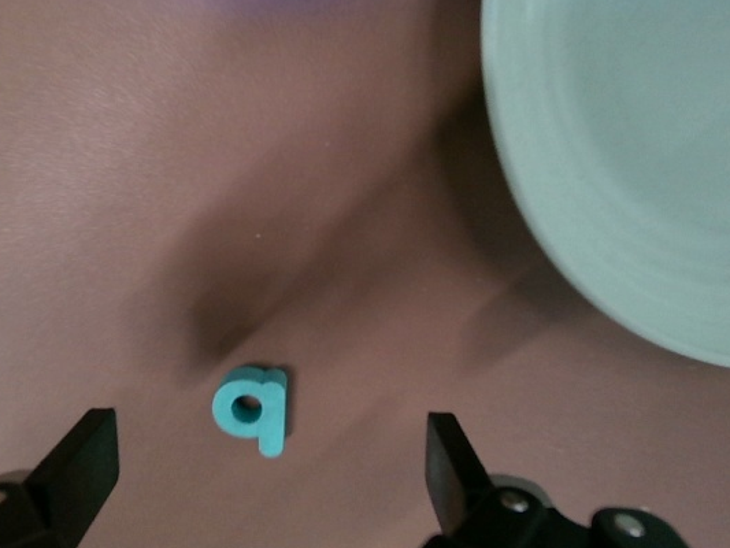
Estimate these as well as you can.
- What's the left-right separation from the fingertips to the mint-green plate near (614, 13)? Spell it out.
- Right by nine centimetres
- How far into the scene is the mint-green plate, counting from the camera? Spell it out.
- Thirteen centimetres
